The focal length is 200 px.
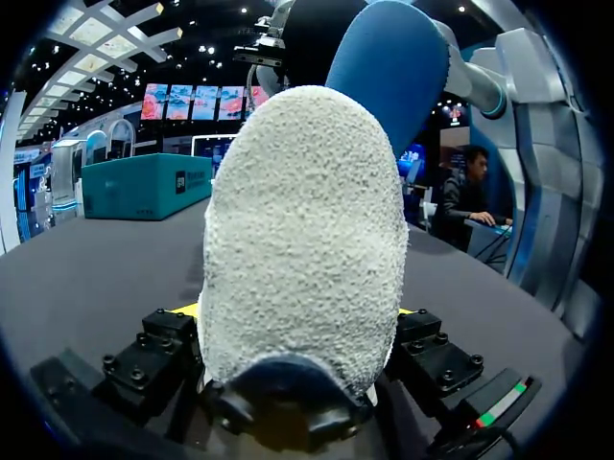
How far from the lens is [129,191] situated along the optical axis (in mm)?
318

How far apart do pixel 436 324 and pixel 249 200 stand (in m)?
0.088

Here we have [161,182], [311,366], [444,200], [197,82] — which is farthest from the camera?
[197,82]

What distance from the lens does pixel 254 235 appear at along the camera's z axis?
0.052 m

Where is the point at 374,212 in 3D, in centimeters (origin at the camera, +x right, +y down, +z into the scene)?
(2.1, -0.5, 5.5)

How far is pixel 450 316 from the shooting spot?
139mm

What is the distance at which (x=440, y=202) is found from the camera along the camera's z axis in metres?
1.210

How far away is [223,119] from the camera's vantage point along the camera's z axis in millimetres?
4207

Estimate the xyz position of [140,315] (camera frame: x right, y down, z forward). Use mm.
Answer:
(-127, 69, 113)

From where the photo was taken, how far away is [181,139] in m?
3.995

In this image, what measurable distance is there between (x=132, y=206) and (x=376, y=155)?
47.5 centimetres

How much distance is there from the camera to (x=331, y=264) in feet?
0.166

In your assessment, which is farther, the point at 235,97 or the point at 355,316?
the point at 235,97

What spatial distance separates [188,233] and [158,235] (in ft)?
0.179

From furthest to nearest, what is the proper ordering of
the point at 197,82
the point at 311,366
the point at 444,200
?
the point at 197,82 > the point at 444,200 > the point at 311,366

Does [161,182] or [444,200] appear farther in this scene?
[444,200]

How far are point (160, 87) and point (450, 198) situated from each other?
19.737ft

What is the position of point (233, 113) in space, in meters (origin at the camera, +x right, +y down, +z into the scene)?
(-1.652, -2.877, 4.260)

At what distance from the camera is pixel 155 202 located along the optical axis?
13.30 inches

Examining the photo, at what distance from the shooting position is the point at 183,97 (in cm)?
360.7

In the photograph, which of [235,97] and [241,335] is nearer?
[241,335]

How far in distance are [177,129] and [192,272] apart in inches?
208.48

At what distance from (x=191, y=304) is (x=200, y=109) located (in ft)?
17.566
